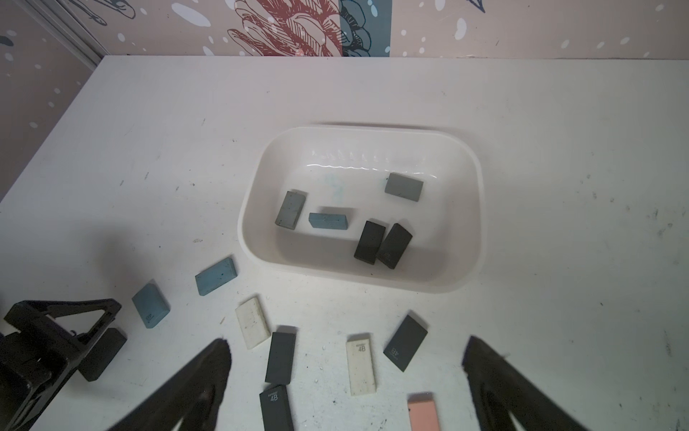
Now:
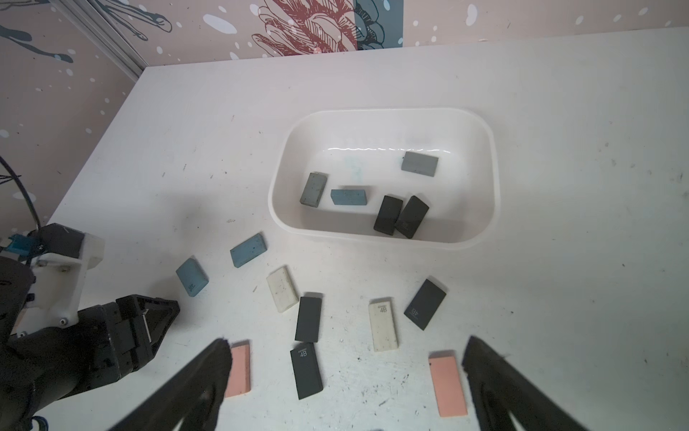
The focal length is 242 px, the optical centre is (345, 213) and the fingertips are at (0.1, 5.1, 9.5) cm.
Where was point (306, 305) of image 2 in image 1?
[278, 341]
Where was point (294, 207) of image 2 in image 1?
[268, 230]
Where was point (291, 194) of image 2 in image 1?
[266, 216]
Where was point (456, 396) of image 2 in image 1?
out of view
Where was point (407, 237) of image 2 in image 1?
[389, 268]
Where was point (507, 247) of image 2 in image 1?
[491, 281]
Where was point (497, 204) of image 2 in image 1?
[484, 239]
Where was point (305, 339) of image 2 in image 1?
[276, 380]
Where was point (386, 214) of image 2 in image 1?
[368, 242]
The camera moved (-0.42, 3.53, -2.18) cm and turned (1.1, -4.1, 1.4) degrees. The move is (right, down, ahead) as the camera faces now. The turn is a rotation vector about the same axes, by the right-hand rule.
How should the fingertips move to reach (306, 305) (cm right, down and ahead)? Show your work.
Match in image 1: (278, 341)
Lens distortion: small
Corrected for the turn = (278, 341) rotated by (-1.1, 4.1, -1.4) degrees = (299, 346)
Disparity in y = 346 - 305 = 41 px
Pixels from centre = 346 - 213 = 133 px
Depth = (focal length * move down - pixels from centre * move ahead) / disparity = (242 * 3.53 - 133 * (-2.18)) / 41 = (854.26 - (-289.94)) / 41 = 1144.2 / 41 = 27.9 cm
Right of the camera: about -4.4 cm
Down from the camera: about 9.8 cm
Offset = (right, down, depth) - fingertips = (-4.4, 9.8, 27.9) - (0.1, 5.1, 9.5) = (-4.5, 4.7, 18.4) cm
Would closing now pinch that exact spot? no
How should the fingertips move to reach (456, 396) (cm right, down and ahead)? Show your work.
Match in image 1: out of view, so can't triangulate
Depth by eye: about 22.7 cm
Right of the camera: about 10.4 cm
Down from the camera: about 16.0 cm
Offset = (right, down, depth) - fingertips = (10.4, 16.0, 22.7) - (0.1, 5.1, 9.5) = (10.3, 10.9, 13.2) cm
Would closing now pinch that exact spot? no
